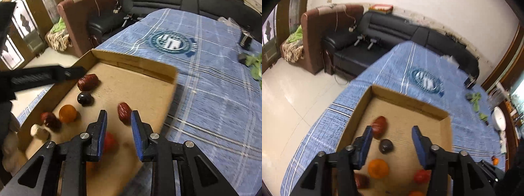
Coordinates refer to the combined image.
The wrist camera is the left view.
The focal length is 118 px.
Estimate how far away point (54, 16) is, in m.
2.456
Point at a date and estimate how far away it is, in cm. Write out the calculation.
Pixel: (124, 112)
Endpoints: (123, 123), (125, 102)
Apparent span = √((125 - 123)² + (123 - 102)²) = 21 px
Actual span ≈ 3.2 cm
Depth = focal length × actual span / apparent span = 118 × 3.2 / 21 = 18.0 cm
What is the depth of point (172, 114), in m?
0.167
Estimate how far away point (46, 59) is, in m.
2.119
